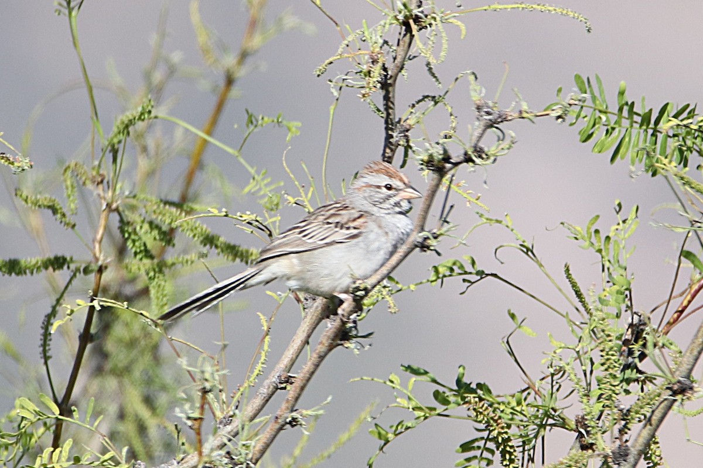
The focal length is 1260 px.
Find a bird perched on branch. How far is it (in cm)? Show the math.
Position in the image: (330, 243)
Edges: (159, 319), (420, 194)
Size in pixels = sqrt((420 - 159)^2 + (319 - 194)^2) = 289 px
Real size: about 14.0 cm
Distance = focal length * real size / size in pixels = 1260 * 14.0 / 289 = 61.0 cm
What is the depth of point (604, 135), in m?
0.383
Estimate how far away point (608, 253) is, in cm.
38.2
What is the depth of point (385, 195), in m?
0.626
